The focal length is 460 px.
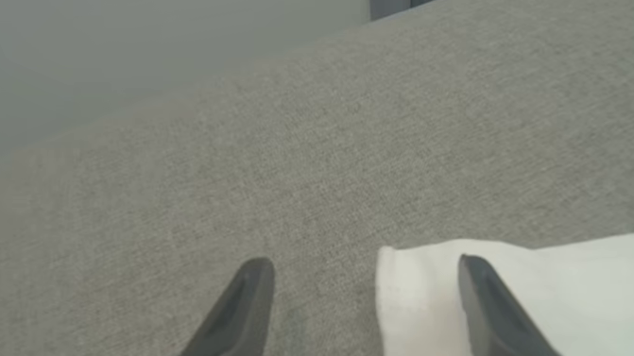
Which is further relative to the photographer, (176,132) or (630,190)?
(176,132)

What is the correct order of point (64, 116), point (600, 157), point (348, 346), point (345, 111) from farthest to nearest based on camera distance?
point (64, 116) > point (345, 111) > point (600, 157) > point (348, 346)

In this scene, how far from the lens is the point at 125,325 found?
0.13 m

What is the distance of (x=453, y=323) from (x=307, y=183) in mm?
66

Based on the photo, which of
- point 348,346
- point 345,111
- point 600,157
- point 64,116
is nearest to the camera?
point 348,346

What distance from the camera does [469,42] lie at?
19.7 cm

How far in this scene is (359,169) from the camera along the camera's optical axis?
155mm

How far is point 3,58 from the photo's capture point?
1.359 ft

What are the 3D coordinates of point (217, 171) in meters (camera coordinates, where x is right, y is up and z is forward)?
(-0.033, 0.002, 0.166)

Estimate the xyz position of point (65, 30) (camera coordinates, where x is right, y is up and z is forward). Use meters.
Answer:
(-0.204, 0.119, 0.421)

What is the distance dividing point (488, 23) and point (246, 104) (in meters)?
0.11

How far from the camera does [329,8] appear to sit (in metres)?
0.51

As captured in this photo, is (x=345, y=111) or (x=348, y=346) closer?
(x=348, y=346)

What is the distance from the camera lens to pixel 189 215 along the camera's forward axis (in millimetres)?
154

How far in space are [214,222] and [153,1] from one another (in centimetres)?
34.5

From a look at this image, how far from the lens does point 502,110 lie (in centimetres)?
16.4

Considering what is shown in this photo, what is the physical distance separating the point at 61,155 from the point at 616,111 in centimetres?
20.5

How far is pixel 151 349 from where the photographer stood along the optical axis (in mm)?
123

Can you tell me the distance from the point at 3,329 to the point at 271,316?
0.08 m

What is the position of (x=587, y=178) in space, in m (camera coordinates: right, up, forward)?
(0.085, 0.000, 0.138)

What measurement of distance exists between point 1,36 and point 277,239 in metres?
0.37

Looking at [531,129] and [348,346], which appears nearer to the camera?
[348,346]

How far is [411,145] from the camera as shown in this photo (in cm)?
15.9
